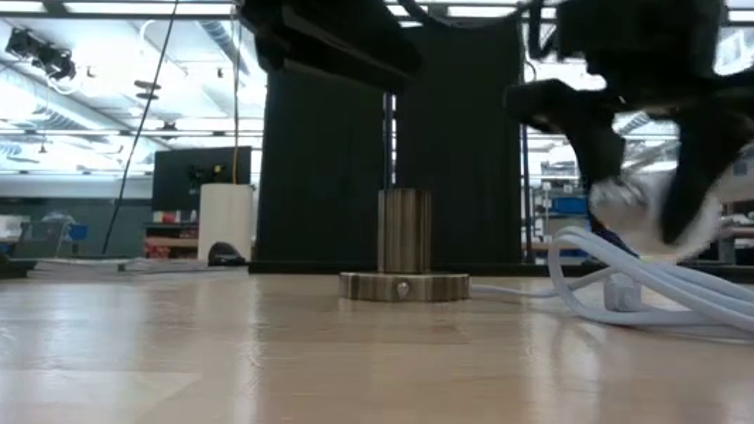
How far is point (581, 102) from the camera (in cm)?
28.9
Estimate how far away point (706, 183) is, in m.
0.251
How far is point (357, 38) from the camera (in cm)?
23.4
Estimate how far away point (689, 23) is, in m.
0.217
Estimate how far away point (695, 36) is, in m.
0.235
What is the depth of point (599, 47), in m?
0.226
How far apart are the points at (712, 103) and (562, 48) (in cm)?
7.6
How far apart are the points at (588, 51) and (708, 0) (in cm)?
5.2
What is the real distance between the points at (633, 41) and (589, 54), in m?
0.037
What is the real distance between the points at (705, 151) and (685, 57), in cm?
5.0
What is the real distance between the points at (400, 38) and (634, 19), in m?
0.111
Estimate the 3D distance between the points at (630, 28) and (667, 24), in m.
0.018
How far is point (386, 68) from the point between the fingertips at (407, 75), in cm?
2.2
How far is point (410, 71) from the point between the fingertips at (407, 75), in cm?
2.3
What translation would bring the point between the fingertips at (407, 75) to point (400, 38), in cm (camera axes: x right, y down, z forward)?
-0.5, -1.2, -2.8
